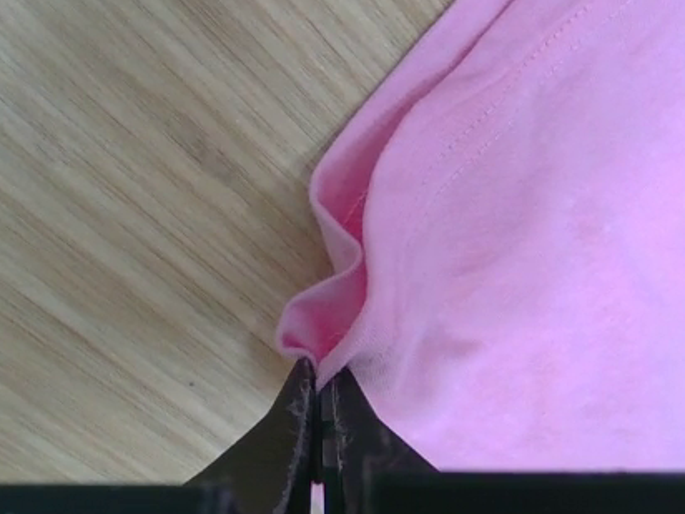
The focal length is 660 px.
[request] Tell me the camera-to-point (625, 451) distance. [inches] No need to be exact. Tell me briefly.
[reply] Estimated at 8 in.
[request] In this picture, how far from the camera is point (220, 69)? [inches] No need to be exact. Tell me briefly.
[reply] I'd say 6 in.
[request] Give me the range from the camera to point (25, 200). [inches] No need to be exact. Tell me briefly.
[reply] That's 6 in.
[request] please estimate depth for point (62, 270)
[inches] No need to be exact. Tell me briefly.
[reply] Close to 6 in.
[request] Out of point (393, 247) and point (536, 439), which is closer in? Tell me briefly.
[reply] That's point (393, 247).
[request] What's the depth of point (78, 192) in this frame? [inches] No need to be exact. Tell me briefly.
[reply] 6 in.
